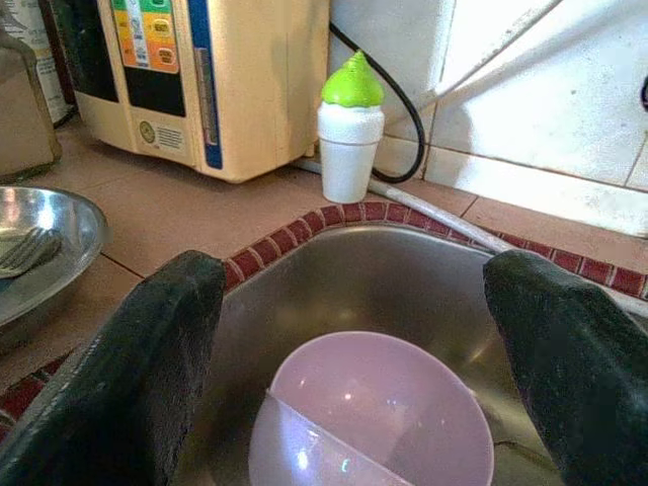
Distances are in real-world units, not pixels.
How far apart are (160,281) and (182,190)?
293 mm

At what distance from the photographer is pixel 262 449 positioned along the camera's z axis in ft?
0.71

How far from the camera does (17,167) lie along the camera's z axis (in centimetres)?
34.0

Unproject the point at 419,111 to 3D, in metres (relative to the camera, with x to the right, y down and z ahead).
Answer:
(0.090, -0.118, 0.376)

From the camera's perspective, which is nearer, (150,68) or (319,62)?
(150,68)

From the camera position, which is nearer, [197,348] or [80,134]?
[197,348]

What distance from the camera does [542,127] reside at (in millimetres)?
331

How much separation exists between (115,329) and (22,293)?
8.33 inches

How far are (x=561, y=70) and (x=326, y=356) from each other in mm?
282

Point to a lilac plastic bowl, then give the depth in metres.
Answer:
(377, 410), 0.277 metres

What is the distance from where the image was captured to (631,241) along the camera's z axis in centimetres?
31.3

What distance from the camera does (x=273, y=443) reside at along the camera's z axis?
0.21 metres

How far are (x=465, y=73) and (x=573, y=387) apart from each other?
311mm

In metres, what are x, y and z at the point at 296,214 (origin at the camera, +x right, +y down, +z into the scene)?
(-0.022, -0.020, 0.328)

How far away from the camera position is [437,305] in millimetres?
324

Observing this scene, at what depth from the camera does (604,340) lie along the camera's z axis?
0.205ft

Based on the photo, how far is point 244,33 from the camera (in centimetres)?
28.1

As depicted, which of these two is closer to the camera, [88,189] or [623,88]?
[623,88]
